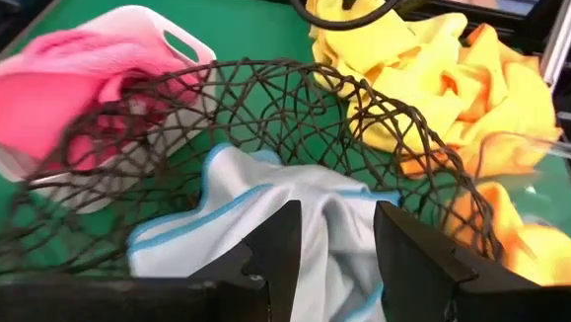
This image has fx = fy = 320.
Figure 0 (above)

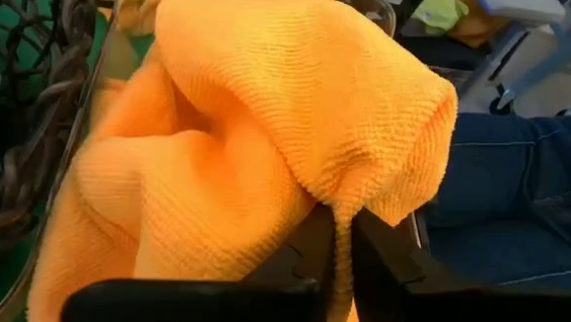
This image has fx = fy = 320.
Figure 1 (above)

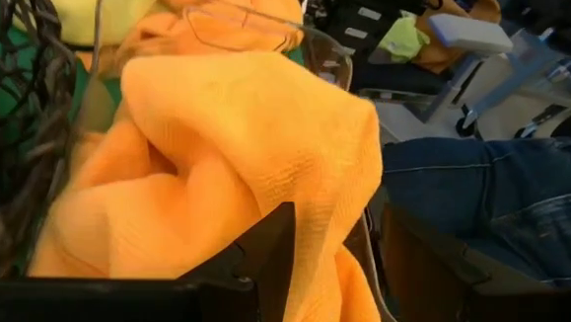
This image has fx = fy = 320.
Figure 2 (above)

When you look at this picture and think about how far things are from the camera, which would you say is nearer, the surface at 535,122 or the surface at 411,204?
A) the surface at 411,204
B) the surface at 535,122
A)
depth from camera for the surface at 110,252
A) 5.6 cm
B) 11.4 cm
B)
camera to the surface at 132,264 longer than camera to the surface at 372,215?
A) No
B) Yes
A)
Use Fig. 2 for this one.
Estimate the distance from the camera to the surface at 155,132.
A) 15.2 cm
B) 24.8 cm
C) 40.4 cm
A)
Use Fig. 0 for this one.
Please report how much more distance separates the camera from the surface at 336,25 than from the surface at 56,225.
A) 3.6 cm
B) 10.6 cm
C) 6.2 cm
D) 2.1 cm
B)
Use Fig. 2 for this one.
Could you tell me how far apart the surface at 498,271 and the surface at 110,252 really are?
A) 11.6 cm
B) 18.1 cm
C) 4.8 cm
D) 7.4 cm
A)
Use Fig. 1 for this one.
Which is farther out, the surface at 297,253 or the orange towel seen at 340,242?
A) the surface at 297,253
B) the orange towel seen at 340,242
B)
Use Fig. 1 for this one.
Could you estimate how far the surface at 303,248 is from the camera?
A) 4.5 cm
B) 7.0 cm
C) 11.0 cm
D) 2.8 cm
B)
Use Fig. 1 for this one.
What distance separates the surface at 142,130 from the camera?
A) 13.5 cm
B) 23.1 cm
A)
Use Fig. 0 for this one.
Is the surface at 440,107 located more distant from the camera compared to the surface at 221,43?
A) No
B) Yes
A)
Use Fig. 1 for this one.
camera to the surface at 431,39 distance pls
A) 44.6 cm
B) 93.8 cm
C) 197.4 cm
B)
